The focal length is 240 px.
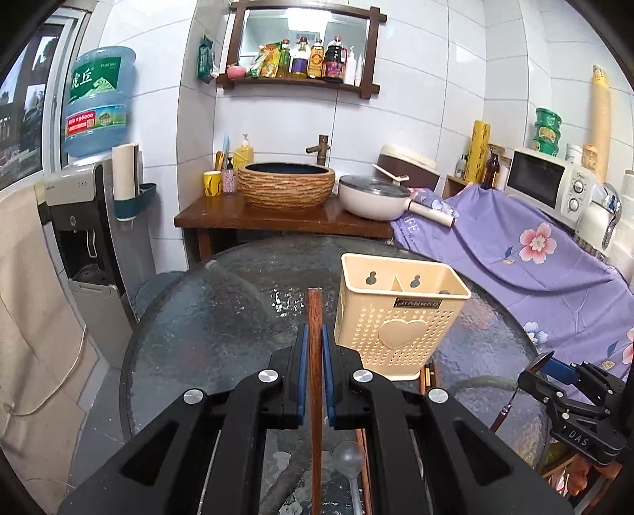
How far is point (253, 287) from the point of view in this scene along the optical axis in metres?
0.463

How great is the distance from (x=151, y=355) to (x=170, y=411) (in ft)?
1.065

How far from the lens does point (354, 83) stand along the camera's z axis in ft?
2.865

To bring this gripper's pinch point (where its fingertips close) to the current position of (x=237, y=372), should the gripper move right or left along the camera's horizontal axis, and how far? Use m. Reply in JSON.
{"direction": "left", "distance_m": 0.105}

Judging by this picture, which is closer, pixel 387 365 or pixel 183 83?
pixel 387 365

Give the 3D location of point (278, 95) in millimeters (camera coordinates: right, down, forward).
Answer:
(-180, -819, 942)

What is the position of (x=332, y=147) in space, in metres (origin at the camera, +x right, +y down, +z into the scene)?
(0.079, -0.591, 1.100)

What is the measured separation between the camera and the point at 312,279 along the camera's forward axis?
0.509 m

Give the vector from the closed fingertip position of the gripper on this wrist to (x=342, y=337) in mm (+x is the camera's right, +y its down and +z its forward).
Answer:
(29, 43, 127)

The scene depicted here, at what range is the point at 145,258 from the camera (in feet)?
2.682

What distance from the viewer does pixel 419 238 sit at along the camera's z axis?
32.73 inches

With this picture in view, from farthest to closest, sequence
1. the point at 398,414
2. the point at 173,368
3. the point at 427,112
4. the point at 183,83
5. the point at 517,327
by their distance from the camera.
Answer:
the point at 427,112
the point at 183,83
the point at 517,327
the point at 173,368
the point at 398,414

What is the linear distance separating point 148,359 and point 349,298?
11.89 inches

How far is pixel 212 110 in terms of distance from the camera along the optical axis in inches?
36.08

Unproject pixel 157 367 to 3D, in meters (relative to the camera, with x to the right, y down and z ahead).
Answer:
(-0.225, 0.143, 0.269)

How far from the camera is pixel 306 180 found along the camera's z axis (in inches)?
30.54

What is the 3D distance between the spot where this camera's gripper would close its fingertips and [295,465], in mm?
188

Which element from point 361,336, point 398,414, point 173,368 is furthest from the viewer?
point 173,368

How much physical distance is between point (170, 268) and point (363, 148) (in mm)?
1071

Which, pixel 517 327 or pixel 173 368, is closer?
pixel 173 368

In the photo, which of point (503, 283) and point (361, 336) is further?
point (503, 283)

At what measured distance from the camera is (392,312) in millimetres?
234

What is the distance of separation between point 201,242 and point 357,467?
2.781 feet

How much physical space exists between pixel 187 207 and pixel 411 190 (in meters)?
0.935

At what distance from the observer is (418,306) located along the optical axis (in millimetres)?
229

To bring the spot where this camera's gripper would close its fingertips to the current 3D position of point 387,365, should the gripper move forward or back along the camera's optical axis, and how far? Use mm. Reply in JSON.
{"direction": "forward", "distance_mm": 157}

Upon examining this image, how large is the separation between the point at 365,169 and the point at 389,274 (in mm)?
1030
